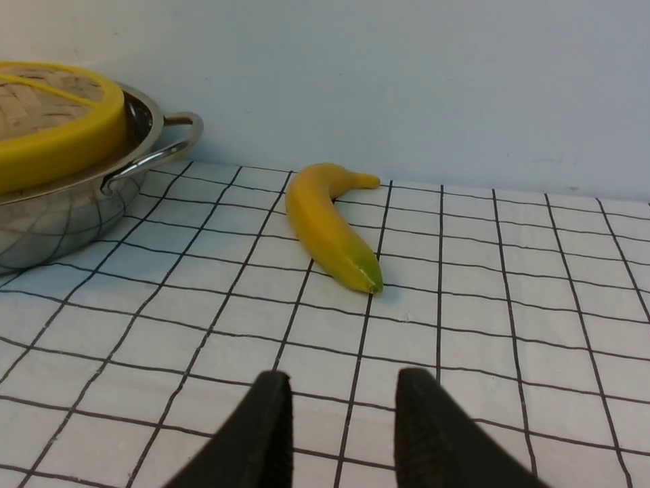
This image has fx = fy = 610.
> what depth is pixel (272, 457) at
87 millimeters
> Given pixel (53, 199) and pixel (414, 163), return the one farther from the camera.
pixel (414, 163)
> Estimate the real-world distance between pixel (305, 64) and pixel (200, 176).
143 millimeters
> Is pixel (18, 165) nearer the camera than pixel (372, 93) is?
yep
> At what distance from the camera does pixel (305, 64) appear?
550 millimeters
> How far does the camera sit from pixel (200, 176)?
583 millimeters
